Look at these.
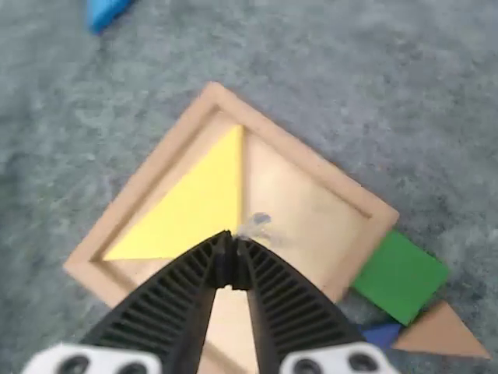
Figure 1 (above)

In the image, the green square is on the right.
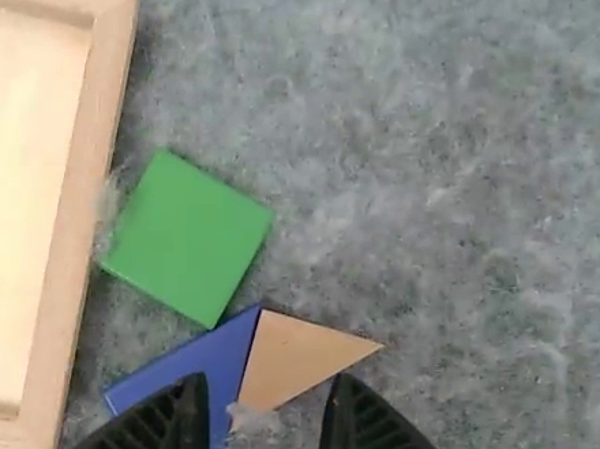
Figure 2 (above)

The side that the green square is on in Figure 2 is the left.
